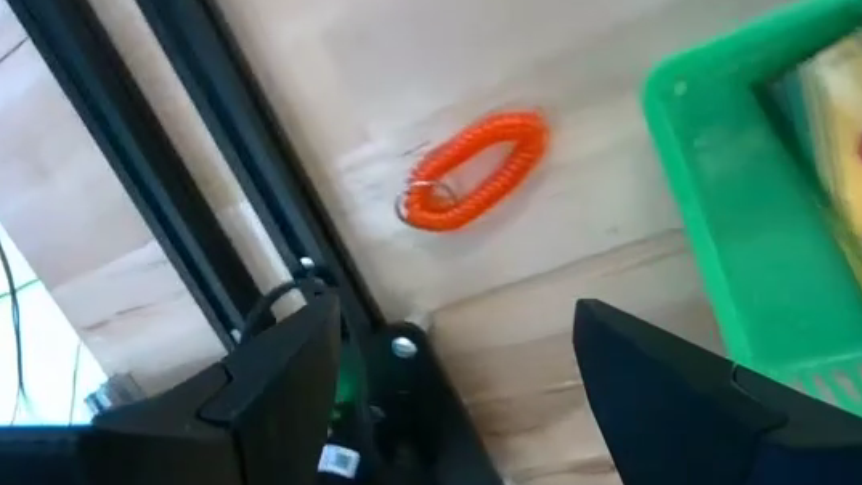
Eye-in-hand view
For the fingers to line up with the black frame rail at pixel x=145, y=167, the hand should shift 13 centimetres to the left.
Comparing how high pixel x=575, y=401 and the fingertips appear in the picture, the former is lower.
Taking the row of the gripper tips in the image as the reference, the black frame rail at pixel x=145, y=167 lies above it.
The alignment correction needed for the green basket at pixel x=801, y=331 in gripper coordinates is 14 centimetres to the right and 4 centimetres down.
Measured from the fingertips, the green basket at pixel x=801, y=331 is 16 centimetres away.
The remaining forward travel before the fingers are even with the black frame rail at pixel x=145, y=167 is 13 centimetres.
